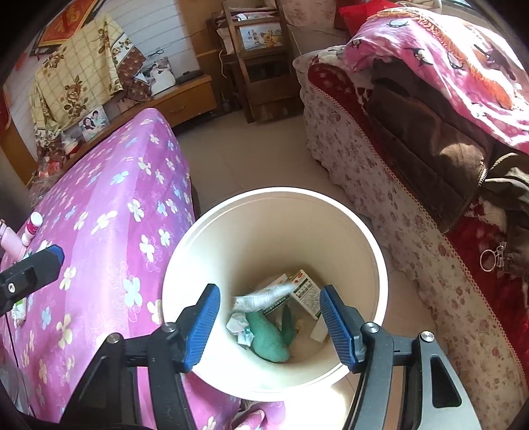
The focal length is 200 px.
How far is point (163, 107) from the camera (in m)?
1.028
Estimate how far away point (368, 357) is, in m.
0.057
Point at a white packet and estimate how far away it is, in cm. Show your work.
Position in the image: (258, 300)
Opposite edges: (233, 308), (295, 287)
Apparent size = sqrt((295 - 233)^2 + (308 - 287)^2) = 65 px
Physical size: about 12.6 cm
Distance from the camera = focal length * physical size / apparent size = 200 * 12.6 / 65 = 38.8 cm
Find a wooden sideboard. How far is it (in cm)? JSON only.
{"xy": [184, 102], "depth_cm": 106.9}
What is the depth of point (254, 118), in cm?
117.7
